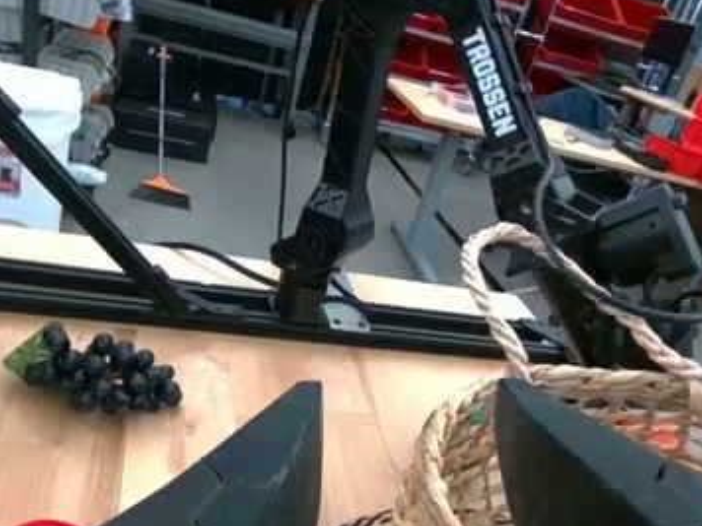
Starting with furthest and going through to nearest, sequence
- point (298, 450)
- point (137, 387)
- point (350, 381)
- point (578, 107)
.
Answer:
point (578, 107), point (350, 381), point (137, 387), point (298, 450)

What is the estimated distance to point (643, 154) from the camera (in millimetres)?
2860

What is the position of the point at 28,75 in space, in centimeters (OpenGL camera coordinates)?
(-100.2, 58.0, -199.5)

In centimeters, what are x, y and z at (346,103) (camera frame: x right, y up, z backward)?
(-0.5, 14.9, -60.9)

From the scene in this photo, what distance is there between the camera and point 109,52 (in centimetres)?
265.3

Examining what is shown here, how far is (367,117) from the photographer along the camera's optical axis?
2.005 feet

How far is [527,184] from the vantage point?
0.540 meters

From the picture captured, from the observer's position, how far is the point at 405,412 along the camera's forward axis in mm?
647

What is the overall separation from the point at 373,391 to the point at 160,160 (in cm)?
278.0

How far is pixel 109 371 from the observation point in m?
0.513

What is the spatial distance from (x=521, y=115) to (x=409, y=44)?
141.80 inches

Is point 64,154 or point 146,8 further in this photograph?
point 146,8

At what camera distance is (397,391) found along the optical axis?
0.674 meters

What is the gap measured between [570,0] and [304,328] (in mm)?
4443

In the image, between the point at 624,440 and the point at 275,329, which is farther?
the point at 275,329

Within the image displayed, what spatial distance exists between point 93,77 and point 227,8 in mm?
1488

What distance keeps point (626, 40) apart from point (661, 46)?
42.3 cm

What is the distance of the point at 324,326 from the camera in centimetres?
72.0

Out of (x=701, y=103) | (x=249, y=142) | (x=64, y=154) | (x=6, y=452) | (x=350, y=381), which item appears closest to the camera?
(x=6, y=452)

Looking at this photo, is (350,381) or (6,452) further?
(350,381)

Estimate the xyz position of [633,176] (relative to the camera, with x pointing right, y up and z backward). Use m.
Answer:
(1.222, 0.373, -2.790)

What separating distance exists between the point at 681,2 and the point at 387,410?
5136mm

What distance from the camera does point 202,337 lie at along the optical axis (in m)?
0.668
